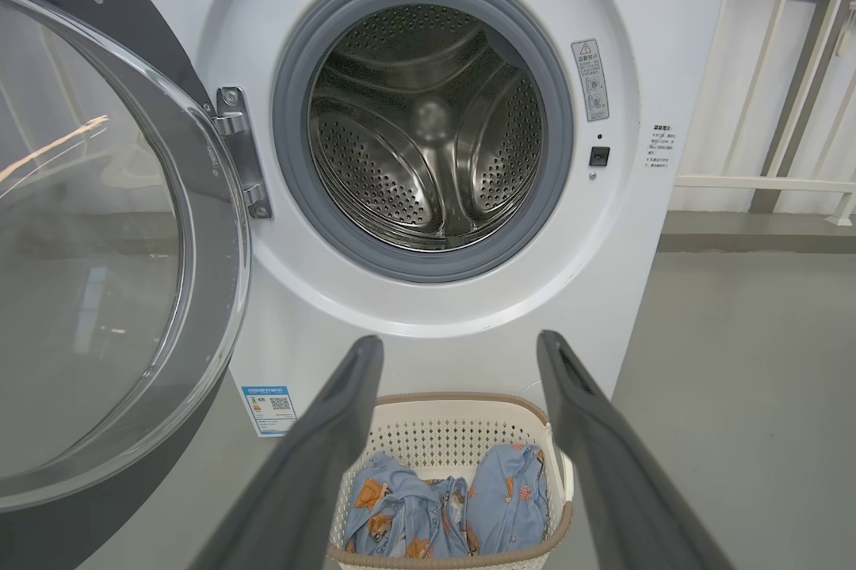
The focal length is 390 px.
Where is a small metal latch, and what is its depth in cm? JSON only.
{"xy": [234, 127], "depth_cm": 37.2}
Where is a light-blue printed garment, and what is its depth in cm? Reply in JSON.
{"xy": [399, 525], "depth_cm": 45.5}
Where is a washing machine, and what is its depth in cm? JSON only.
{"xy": [388, 159], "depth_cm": 72.0}
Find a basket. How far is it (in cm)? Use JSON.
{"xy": [437, 430], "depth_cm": 55.9}
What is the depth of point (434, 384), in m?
0.568
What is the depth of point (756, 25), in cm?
112.9
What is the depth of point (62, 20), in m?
0.196
